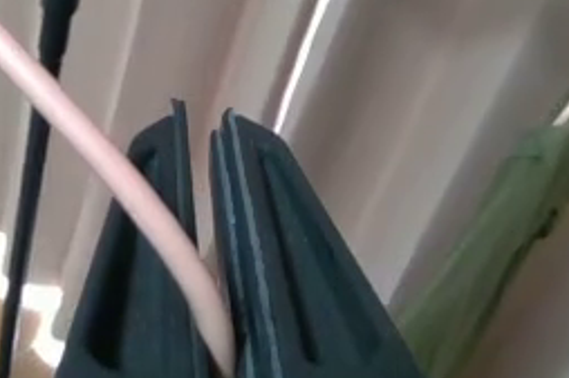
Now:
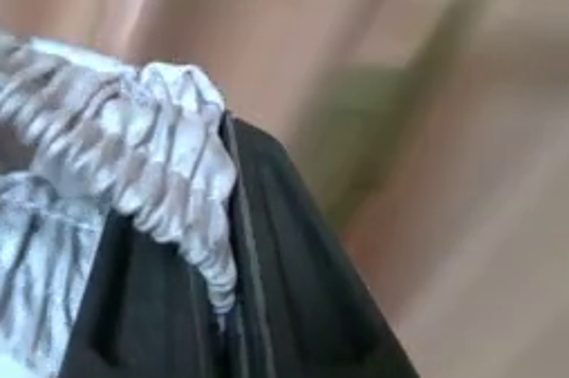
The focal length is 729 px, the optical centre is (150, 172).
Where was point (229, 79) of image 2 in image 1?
[396, 131]
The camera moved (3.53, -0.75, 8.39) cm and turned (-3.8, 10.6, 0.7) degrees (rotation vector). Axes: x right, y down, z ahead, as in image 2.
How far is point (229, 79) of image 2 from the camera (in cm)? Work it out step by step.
Same point in image 1: (396, 131)
Lens distortion: small
Without the rotation = (396, 131) rotated by (3.8, -10.6, -0.7) degrees = (253, 83)
Shift in x = 253 − 229 = 24 px
Pixels from centre = 253 − 150 = 103 px
Depth = (focal length × move right − pixels from centre × move ahead) / shift = (729 × 3.53 − 103 × 8.39) / 24 = (2573.37 − 864.17) / 24 = 1709.2 / 24 = 71.2 cm
